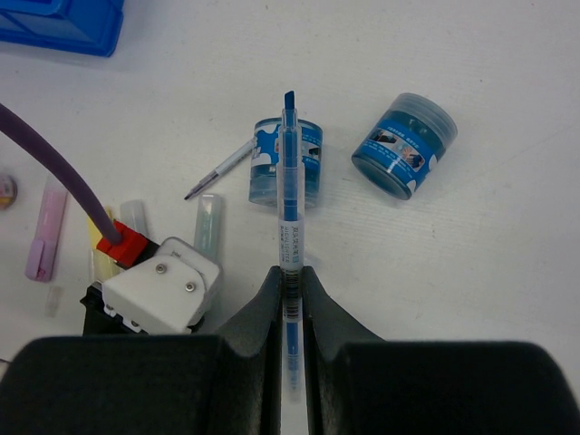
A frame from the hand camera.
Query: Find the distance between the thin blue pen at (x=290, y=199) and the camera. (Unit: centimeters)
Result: The camera is separated from the thin blue pen at (x=290, y=199) by 12.6 cm.
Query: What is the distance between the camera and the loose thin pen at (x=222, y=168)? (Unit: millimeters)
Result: Looking through the camera, the loose thin pen at (x=222, y=168) is about 365 mm away.
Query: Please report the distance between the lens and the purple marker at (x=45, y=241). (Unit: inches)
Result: In camera coordinates, the purple marker at (x=45, y=241) has a depth of 15.1 in.
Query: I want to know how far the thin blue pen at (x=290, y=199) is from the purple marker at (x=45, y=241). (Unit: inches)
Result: Measured point to point, the thin blue pen at (x=290, y=199) and the purple marker at (x=45, y=241) are 14.8 in apart.
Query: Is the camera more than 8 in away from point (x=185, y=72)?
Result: Yes
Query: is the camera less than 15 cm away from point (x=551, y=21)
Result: No
